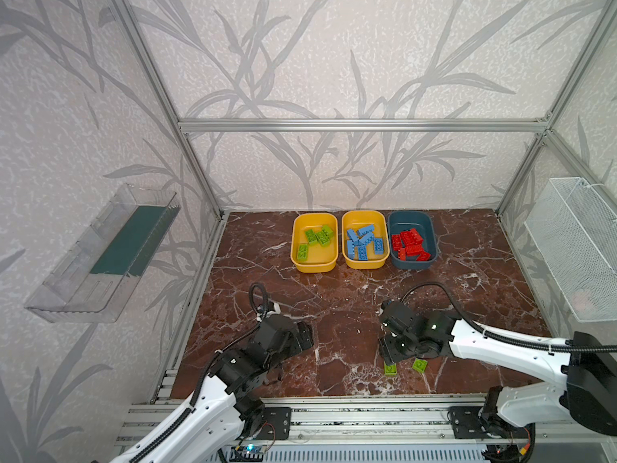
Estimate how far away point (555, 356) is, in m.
0.448
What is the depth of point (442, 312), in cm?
59.6
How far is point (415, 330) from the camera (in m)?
0.618
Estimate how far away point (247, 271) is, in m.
1.051
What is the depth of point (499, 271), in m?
1.052
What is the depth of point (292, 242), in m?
1.049
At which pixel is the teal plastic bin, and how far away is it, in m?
(426, 229), 1.137 m
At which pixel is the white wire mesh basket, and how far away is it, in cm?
(595, 264), 65.8 cm
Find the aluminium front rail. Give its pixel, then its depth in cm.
(406, 425), 76.1 cm
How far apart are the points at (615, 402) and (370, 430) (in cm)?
51.7
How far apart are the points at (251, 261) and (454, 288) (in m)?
0.718
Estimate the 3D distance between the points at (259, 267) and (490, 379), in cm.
80.3
